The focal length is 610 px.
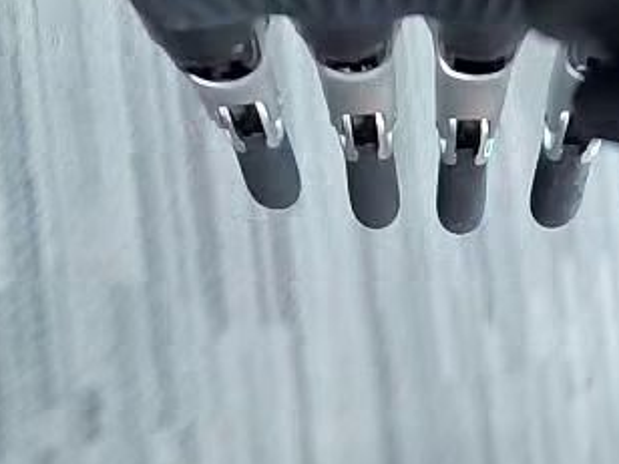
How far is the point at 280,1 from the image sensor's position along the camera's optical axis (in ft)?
0.291

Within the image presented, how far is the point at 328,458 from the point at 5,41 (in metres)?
0.536

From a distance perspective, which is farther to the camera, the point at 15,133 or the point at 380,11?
the point at 15,133

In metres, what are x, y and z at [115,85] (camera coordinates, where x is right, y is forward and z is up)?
(-0.189, 0.713, 0.143)

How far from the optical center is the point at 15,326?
60.5 cm

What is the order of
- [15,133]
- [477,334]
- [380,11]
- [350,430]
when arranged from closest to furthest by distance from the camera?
[380,11] < [15,133] < [350,430] < [477,334]

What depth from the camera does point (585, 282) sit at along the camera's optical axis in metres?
1.135

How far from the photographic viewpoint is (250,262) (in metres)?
0.746

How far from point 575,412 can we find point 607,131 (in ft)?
3.686

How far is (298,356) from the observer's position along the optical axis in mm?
751

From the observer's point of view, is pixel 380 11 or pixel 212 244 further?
pixel 212 244

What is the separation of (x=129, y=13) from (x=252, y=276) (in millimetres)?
299

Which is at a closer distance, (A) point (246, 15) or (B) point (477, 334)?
(A) point (246, 15)

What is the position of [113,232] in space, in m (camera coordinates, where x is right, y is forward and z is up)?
(-0.189, 0.673, -0.005)

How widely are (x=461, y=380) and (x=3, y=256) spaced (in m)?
0.595

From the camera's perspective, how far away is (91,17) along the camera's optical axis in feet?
2.358

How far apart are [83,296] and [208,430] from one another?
182 millimetres

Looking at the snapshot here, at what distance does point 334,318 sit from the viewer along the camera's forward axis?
0.792 metres

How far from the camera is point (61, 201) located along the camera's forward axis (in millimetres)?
656

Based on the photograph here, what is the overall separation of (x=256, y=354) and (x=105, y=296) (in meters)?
0.168

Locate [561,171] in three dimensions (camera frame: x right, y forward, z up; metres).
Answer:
(0.061, 0.143, 0.015)

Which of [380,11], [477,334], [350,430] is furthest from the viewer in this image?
[477,334]

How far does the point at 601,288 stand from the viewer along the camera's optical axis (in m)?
1.167
